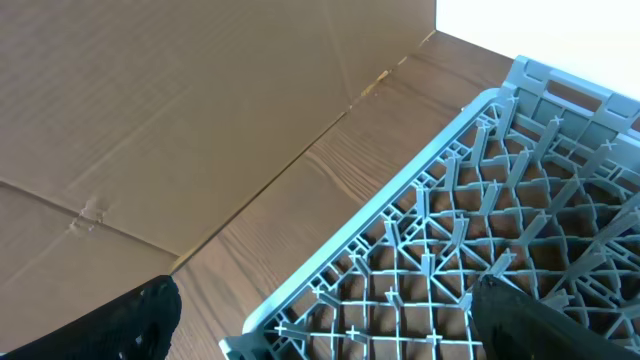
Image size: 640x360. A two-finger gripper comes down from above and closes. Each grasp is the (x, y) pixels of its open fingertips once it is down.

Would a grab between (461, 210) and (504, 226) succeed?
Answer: No

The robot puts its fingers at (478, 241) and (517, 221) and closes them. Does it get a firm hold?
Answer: No

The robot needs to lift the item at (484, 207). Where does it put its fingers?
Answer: [[474, 196], [504, 206]]

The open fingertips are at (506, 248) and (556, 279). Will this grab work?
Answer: No

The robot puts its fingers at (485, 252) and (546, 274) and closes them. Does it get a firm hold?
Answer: Yes

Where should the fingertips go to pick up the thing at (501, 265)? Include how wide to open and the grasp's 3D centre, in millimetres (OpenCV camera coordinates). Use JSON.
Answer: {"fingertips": [[480, 252], [550, 279]], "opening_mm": 73, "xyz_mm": [220, 97, 370]}

